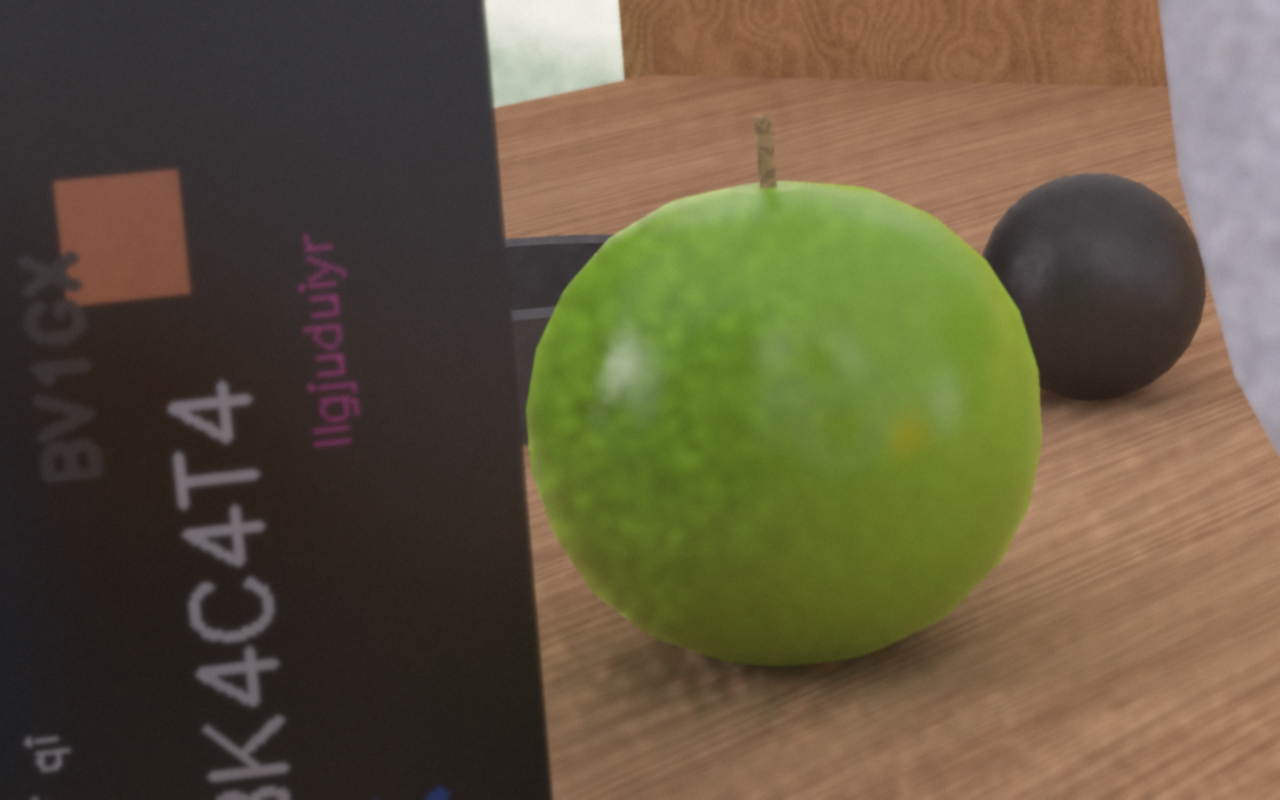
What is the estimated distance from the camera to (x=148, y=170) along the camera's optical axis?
1.060 feet

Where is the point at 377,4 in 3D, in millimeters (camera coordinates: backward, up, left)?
(-324, 37, 25)

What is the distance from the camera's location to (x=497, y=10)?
3.357 meters

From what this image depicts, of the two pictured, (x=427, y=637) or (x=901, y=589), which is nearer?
(x=427, y=637)

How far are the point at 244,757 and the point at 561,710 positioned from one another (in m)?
0.149

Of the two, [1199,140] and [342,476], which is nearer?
[1199,140]

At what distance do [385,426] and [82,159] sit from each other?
39mm

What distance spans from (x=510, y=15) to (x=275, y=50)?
3.058m

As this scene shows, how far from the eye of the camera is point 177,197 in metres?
0.324

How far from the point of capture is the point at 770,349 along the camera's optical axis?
461 mm

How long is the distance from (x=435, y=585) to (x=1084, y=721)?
5.85 inches

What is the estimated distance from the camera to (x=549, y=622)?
527 millimetres

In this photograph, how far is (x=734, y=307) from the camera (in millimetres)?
464

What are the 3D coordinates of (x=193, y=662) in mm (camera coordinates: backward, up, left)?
(-333, -25, 43)

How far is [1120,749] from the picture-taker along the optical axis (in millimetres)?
446

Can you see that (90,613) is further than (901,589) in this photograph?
No

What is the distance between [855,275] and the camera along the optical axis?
0.467 m
